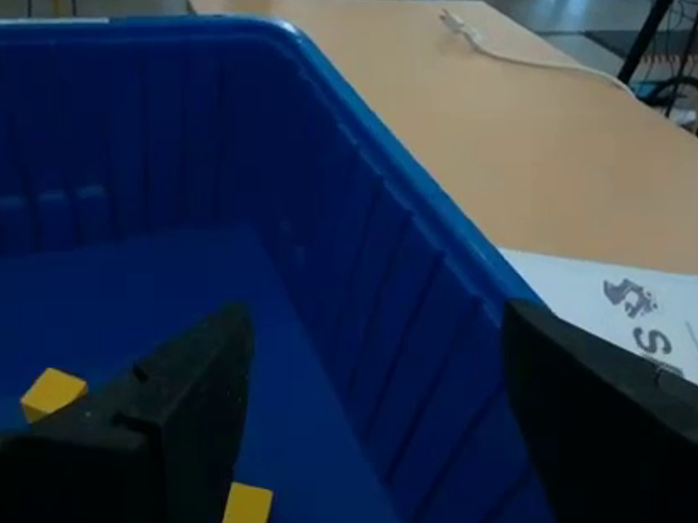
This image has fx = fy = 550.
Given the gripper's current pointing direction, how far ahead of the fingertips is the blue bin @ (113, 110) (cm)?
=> Around 34 cm forward.
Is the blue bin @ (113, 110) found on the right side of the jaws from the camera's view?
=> nope
